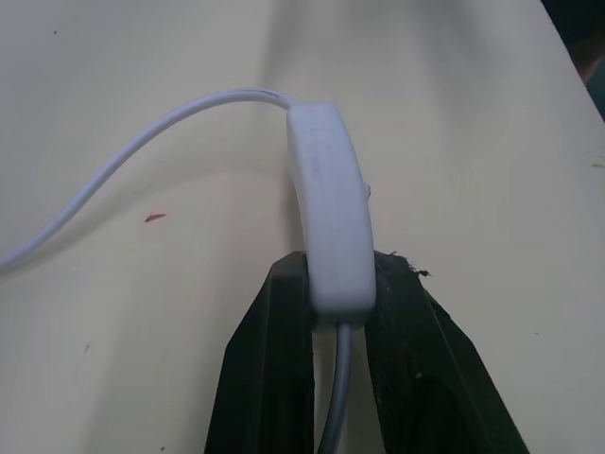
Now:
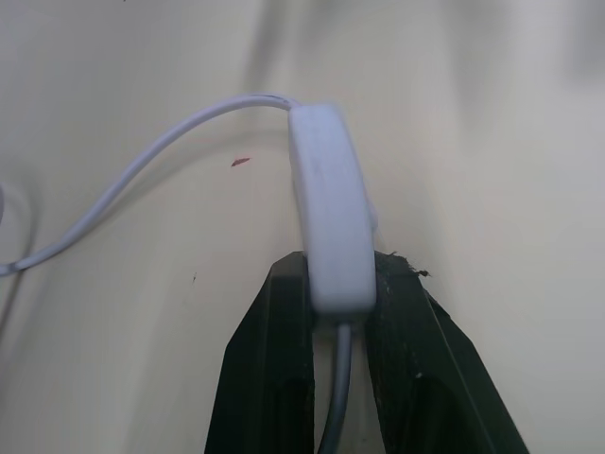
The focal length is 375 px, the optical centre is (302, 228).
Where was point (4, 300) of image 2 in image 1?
out of view
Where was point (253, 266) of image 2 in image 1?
[196, 330]
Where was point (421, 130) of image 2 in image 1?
[386, 184]
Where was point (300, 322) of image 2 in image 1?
on the gripper
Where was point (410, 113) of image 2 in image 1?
[375, 166]
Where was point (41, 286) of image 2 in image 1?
out of view
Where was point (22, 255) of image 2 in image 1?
out of view
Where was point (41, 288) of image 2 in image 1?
out of view
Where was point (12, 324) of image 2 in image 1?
out of view
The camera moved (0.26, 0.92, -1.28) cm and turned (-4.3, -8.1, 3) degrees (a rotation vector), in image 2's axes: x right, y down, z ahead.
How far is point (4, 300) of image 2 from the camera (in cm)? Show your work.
Match in image 1: out of view, so can't triangulate
Depth by eye ~ 13.6 cm
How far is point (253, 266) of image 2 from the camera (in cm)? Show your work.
Match in image 1: (196, 330)
Lens distortion: small
With the camera's turn undone = (196, 330) rotated by (4.3, 8.1, -3) degrees = (257, 302)
Shift in y = 302 - 266 = 36 px
Pixels from centre = 302 - 228 = 74 px
Depth = (focal length * move down - pixels from centre * move ahead) / shift = (375 * 0.92 - 74 * (-1.28)) / 36 = (345 - (-94.72)) / 36 = 439.72 / 36 = 12.2 cm
